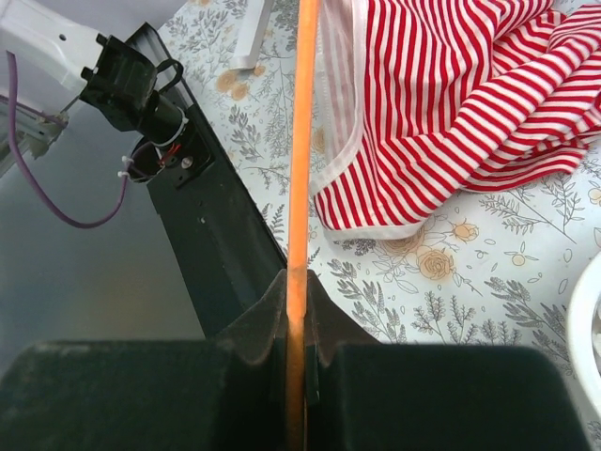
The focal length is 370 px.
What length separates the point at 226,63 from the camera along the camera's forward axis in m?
0.55

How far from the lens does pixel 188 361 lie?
33mm

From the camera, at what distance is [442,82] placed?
0.28 m

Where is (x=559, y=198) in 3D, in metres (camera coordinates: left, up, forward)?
(-0.210, 0.025, 0.297)

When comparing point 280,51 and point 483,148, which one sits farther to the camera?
point 280,51

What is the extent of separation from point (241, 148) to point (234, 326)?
0.41 meters

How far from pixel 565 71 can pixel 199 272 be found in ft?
1.31

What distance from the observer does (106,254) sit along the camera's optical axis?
0.53m

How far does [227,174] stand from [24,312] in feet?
1.35

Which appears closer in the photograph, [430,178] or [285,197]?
[430,178]

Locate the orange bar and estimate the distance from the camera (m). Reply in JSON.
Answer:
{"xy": [300, 141], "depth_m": 0.102}

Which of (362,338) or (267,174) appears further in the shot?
(267,174)

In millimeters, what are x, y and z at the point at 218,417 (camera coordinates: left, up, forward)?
(8, -17, 34)

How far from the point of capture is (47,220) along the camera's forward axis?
637mm

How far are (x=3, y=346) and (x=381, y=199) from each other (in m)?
0.64

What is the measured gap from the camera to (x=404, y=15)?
0.915 feet

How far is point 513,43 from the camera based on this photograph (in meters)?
0.31

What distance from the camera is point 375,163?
31.3 centimetres
